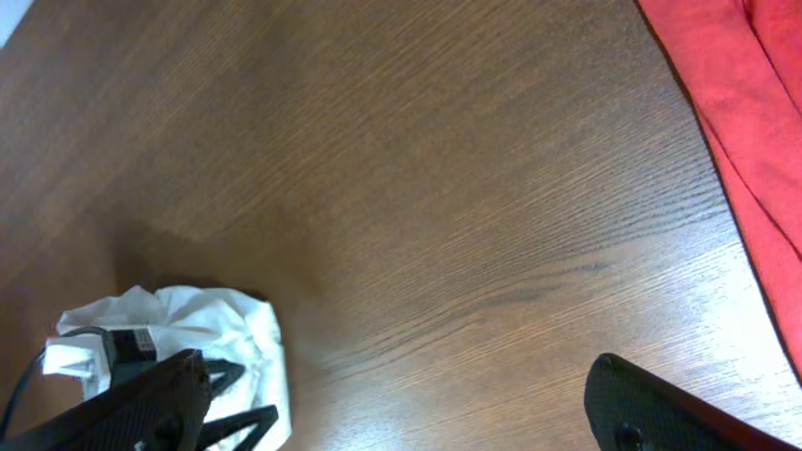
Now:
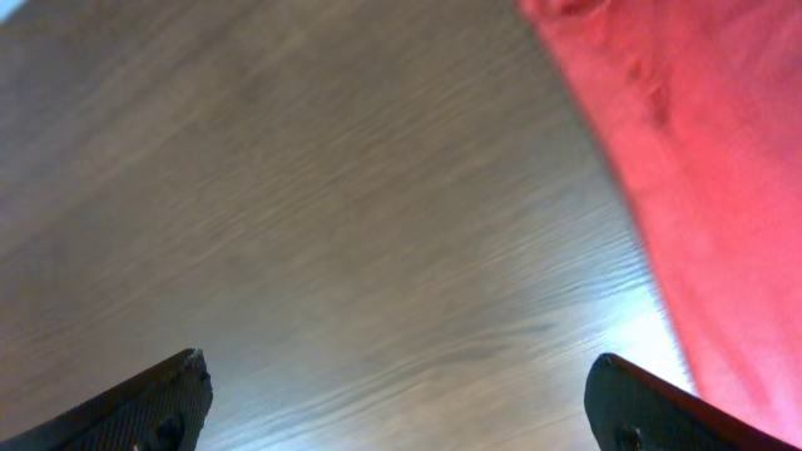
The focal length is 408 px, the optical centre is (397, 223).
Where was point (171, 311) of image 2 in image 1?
[224, 261]
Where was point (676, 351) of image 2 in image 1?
[753, 289]
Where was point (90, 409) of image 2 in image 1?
on the gripper
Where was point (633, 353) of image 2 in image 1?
[701, 293]
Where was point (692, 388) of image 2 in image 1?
[775, 328]
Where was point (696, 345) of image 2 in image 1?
[782, 280]
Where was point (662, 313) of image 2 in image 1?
[739, 247]
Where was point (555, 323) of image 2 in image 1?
[613, 261]
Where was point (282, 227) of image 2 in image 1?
[320, 173]
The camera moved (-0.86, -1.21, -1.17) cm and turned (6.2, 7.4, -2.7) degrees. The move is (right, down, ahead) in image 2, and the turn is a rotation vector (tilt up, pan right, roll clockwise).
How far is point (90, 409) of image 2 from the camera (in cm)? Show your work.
Match in image 1: it moves with the camera, so can't triangulate
Estimated depth ≈ 6.5 cm
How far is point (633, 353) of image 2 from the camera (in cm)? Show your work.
Match in image 1: (701, 293)
Lens distortion: small
With the camera's turn undone = (701, 293) rotated by (-6.2, -7.4, 2.7) degrees = (628, 344)
Disparity in y = 344 − 353 = -9 px, too small to triangulate
Estimated depth ≈ 30.2 cm
